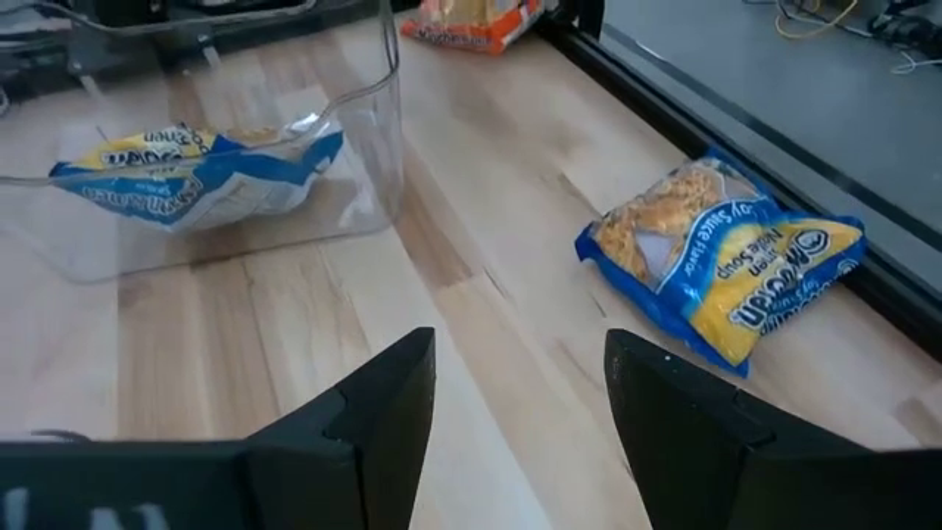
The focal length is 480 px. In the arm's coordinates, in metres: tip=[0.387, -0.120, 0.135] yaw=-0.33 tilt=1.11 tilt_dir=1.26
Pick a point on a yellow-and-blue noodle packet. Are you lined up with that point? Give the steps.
Yellow-and-blue noodle packet: at (721, 262)
Spot straight below the gripper: (512, 522)
Gap right in the picture ≈ 0.120 m
Gap up in the picture ≈ 0.121 m
Picture right, in the arm's axes = (cos(yaw), sin(yaw)) = (cos(-0.33), sin(-0.33)) = (0.946, -0.324)
Picture up, in the arm's axes = (-sin(yaw), cos(yaw)) = (0.324, 0.946)
Move = gap right · picture right + gap up · picture up = 0.120 · (0.946, -0.324) + 0.121 · (0.324, 0.946) = (0.153, 0.076) m
Goal = tip + move = (0.387, -0.120) + (0.153, 0.076) = (0.540, -0.044) m
Distance to move = √(0.153² + 0.076²) = 0.171 m
Lined up (within 0.02 m)? 0.171 ≥ 0.02, so no
